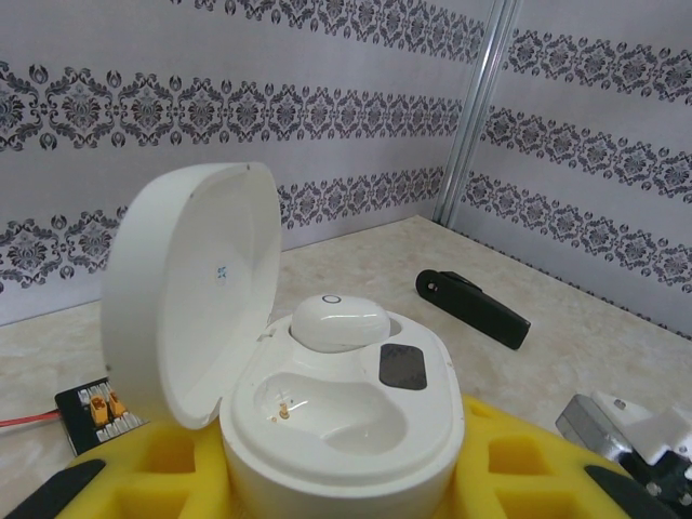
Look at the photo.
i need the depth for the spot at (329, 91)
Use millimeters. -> 581
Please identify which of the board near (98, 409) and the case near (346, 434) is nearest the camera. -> case
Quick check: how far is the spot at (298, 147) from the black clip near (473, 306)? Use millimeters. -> 316
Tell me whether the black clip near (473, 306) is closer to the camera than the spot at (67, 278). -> no
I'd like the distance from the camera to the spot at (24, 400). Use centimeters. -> 34.0
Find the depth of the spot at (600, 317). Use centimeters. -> 63.6
